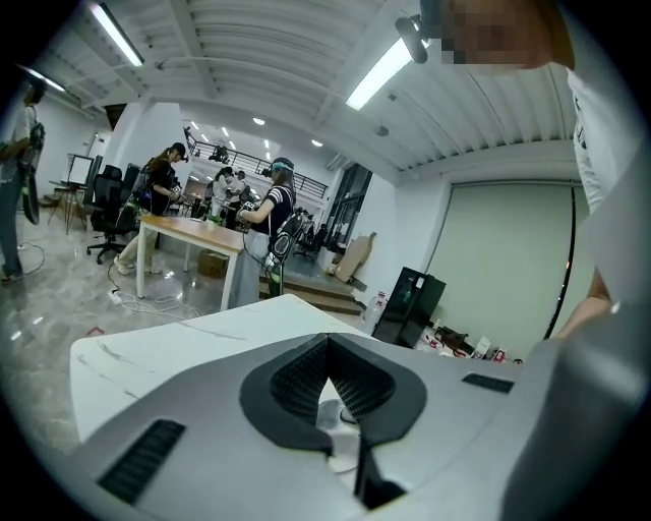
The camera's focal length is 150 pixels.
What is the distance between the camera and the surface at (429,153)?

1.97 meters

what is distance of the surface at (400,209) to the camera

2.86 meters

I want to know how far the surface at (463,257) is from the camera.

1.74 meters

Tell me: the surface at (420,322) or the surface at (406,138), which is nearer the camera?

the surface at (420,322)

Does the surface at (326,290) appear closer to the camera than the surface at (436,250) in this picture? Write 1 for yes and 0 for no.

0

